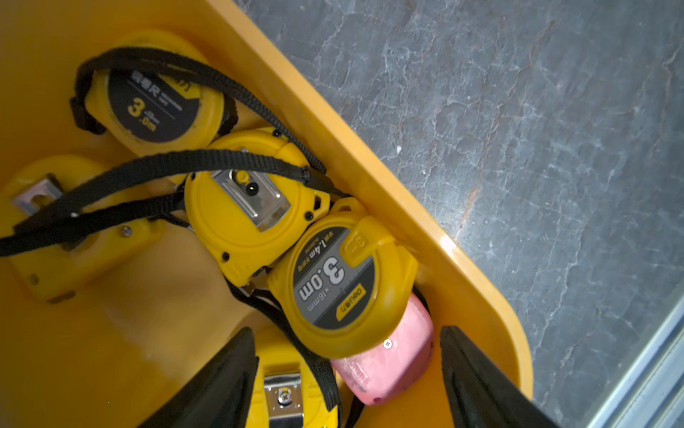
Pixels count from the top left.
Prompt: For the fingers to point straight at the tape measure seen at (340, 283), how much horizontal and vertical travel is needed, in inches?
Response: left: 0.1 and up: 0.7

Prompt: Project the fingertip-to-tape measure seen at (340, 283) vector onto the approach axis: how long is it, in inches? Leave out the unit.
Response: 0.5

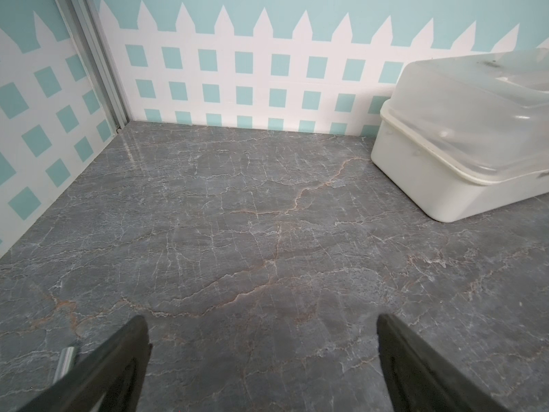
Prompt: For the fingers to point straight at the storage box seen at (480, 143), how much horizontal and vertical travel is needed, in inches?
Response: right: 8.1 and up: 1.4

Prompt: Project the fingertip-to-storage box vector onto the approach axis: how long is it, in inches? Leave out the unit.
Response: 6.0

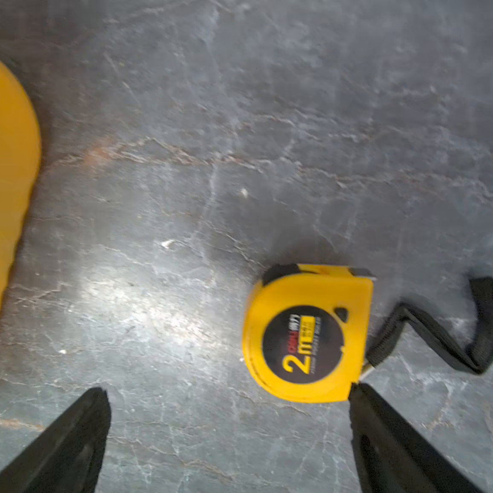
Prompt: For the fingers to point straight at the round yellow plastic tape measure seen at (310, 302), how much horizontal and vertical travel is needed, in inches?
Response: right: 1.4 and up: 0.6

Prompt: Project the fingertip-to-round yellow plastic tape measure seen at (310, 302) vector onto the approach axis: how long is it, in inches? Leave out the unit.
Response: 1.5

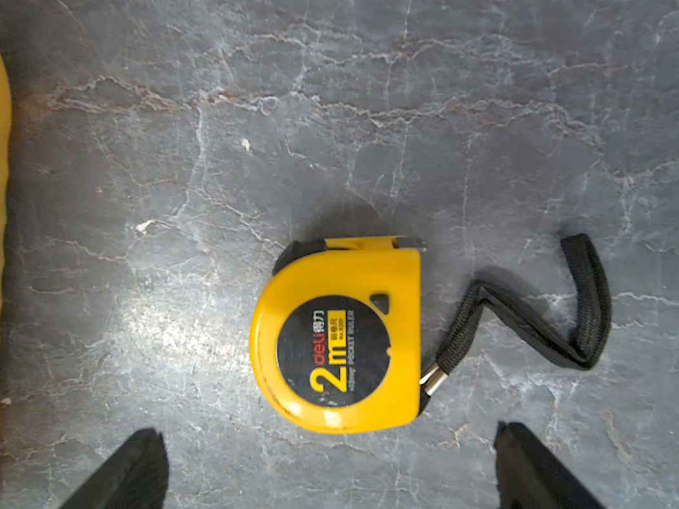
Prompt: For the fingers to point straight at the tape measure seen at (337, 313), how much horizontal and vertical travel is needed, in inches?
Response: right: 0.1 and up: 0.2

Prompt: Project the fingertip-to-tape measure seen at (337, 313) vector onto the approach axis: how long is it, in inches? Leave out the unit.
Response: 1.7

